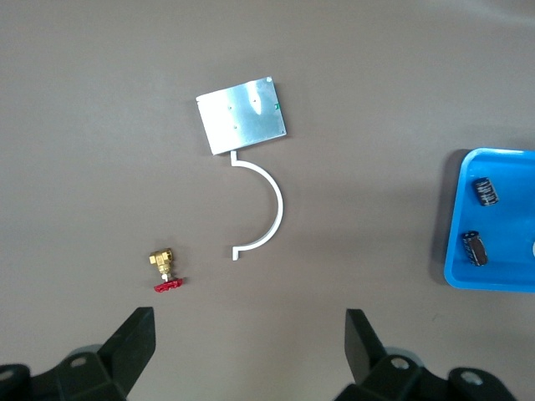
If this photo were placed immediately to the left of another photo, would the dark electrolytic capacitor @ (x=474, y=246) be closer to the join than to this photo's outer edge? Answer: yes
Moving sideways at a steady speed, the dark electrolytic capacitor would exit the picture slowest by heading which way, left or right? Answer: left
